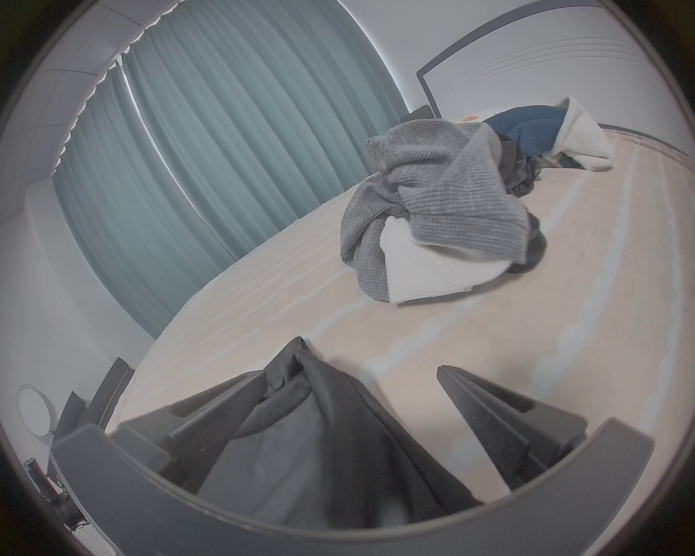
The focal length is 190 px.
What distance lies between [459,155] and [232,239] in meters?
1.488

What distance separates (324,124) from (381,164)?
1.240 m

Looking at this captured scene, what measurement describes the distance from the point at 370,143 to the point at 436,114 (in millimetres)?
1181

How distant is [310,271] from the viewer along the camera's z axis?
0.325 metres

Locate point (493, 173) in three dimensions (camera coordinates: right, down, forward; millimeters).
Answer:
(100, -71, 97)

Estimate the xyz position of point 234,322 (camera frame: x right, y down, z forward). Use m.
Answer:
(-0.220, 0.087, 0.328)

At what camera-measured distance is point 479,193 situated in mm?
98

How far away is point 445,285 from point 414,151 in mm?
121

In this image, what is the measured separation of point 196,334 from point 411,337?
0.537 m

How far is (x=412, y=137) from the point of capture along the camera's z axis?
0.540 feet

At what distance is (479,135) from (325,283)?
247mm

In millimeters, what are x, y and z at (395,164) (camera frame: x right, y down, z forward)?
(48, -112, 166)

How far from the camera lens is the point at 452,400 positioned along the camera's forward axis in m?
0.074

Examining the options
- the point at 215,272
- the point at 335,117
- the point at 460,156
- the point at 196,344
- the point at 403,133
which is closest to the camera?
the point at 460,156

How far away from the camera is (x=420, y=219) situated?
12.4 cm

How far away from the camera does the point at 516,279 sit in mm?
117

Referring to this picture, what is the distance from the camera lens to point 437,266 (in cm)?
13.3

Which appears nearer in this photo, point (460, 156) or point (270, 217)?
point (460, 156)

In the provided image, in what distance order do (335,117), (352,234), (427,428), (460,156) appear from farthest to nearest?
(335,117) > (352,234) > (460,156) > (427,428)

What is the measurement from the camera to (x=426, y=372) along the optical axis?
4.21 inches

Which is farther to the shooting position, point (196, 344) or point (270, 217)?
point (270, 217)

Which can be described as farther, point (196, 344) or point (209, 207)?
point (209, 207)
